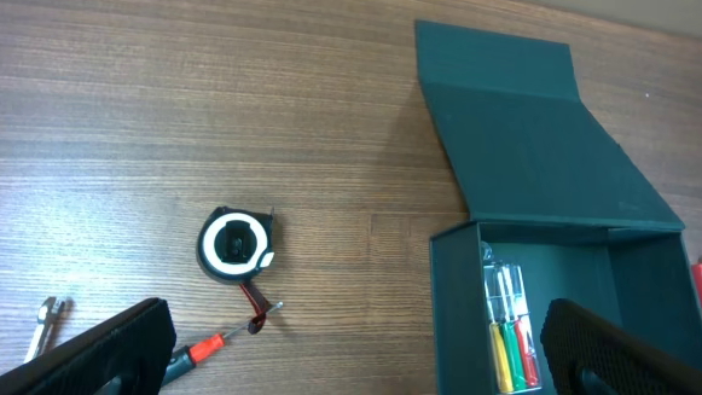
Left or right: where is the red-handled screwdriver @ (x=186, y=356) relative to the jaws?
From what I can see, left.
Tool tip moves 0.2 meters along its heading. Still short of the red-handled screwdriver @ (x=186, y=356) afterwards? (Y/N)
N
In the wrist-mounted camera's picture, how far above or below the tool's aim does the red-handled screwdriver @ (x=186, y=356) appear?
Around 0.16 meters down, I think.
